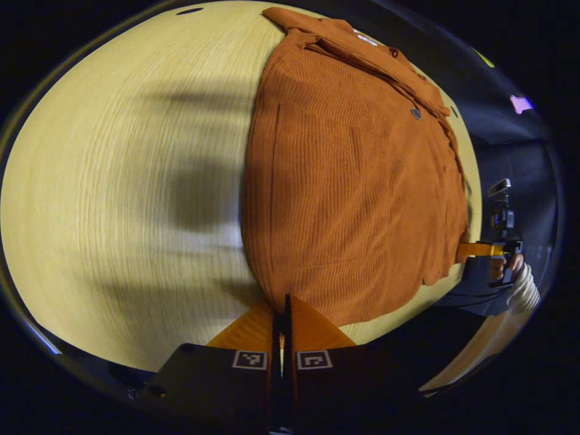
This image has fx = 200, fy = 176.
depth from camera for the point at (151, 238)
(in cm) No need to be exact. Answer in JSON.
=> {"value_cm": 10}
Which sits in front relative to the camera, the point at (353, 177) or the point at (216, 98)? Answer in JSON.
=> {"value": "point at (216, 98)"}
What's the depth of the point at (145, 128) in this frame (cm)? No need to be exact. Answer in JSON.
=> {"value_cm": 9}
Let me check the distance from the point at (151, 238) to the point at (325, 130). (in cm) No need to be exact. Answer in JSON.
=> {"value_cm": 15}
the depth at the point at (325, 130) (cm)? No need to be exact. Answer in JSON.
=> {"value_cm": 14}
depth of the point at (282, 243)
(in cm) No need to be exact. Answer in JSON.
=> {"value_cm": 13}
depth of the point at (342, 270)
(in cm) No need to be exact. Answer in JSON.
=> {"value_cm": 15}
